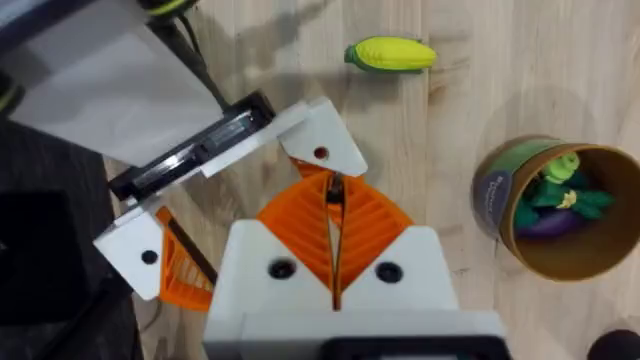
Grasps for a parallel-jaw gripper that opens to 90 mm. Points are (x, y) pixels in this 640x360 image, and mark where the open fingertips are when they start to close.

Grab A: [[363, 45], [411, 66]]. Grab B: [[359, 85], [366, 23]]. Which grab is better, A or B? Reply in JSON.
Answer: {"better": "B", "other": "too_narrow"}

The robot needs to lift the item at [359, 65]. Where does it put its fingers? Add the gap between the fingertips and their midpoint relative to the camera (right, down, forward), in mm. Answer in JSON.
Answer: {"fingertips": [[386, 83], [389, 28]], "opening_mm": 55, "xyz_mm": [66, -124, 381]}

